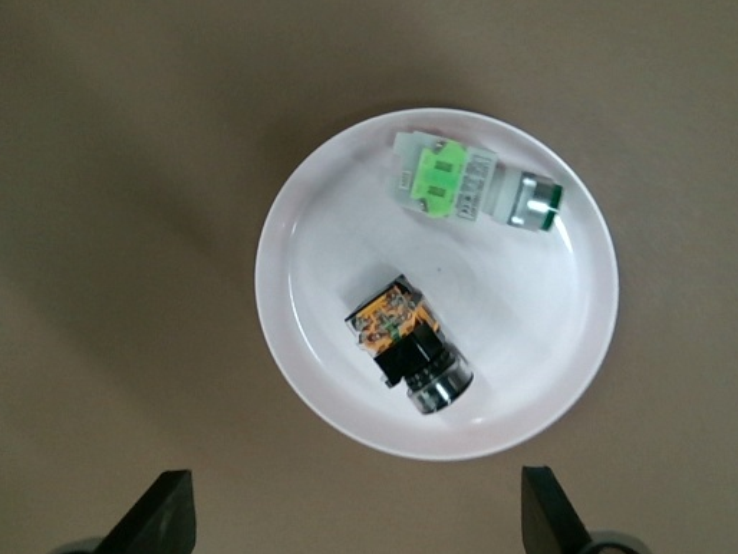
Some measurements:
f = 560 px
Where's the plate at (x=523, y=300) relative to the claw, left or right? right
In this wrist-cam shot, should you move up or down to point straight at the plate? up
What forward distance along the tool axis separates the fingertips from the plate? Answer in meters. 0.133 m
